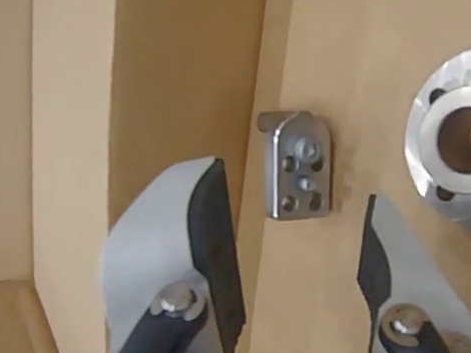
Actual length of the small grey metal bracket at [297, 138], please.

Somewhere around 4.1 cm.

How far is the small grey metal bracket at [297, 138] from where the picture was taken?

Close to 18.1 cm.

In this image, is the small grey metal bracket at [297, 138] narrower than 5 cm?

yep

